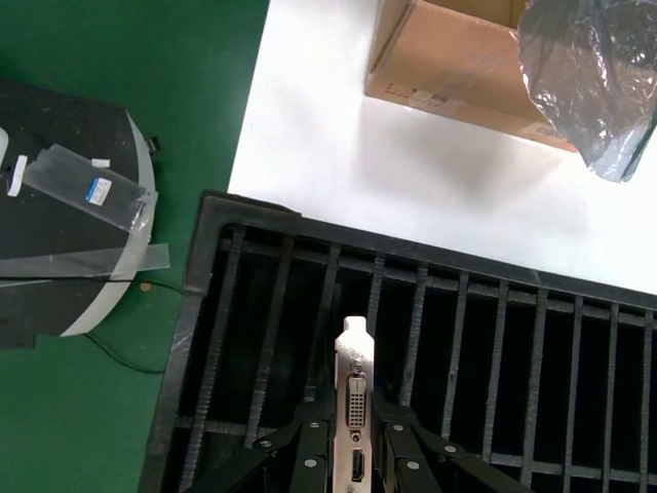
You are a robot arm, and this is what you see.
Can you tell how far the spot at pixel (67, 347) is from the camera? Roughly is fine. Tell me briefly. I'd say 101 centimeters.
Which sits closer to the camera, the spot at pixel (118, 118) or the spot at pixel (36, 379), in this frame? Tell me briefly. It looks like the spot at pixel (118, 118) is nearer.
What's the length of the vector from the spot at pixel (67, 347) to the spot at pixel (229, 346)? Roughly is fine. Tell me briefly. About 91 centimeters, straight-line.
